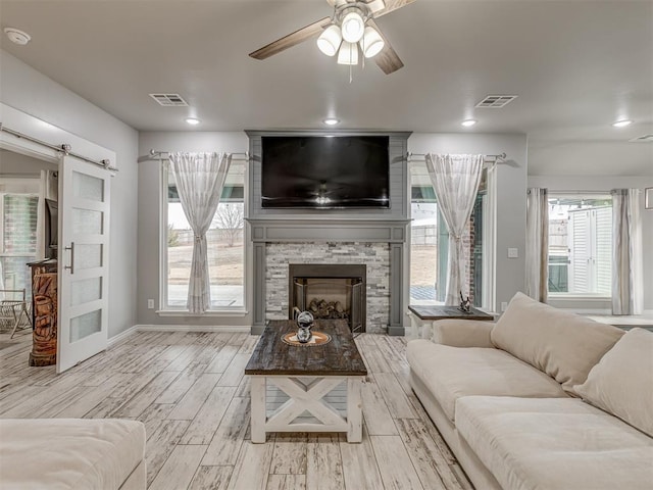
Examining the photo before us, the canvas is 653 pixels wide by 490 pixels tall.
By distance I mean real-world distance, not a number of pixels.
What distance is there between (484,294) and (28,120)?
213 inches

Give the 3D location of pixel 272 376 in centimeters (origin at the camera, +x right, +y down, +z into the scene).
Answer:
(-32, 79, 210)

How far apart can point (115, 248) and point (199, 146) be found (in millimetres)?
1670

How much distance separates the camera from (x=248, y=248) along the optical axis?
4688 mm

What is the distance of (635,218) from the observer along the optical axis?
578cm

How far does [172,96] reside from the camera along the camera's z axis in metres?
3.50

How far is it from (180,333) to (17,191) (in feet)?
10.7

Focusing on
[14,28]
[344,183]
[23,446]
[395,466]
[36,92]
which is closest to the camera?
[23,446]

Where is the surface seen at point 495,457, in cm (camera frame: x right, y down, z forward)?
(67, 85, 138)

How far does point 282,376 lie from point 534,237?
5266 mm

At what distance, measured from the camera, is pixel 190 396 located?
2760mm

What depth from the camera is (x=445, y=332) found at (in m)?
2.70

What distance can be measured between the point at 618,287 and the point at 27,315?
29.6 ft

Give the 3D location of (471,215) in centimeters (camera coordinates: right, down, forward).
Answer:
(210, -42, 502)

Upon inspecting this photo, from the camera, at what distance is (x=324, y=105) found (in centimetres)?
375

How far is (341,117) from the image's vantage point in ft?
13.5

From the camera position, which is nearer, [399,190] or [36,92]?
[36,92]

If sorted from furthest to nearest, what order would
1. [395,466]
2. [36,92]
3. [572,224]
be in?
1. [572,224]
2. [36,92]
3. [395,466]

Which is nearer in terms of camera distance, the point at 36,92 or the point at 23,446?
the point at 23,446

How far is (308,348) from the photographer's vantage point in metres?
2.49

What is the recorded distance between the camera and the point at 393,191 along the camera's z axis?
4637 mm

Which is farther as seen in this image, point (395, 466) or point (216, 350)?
point (216, 350)

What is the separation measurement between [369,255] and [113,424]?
11.7ft
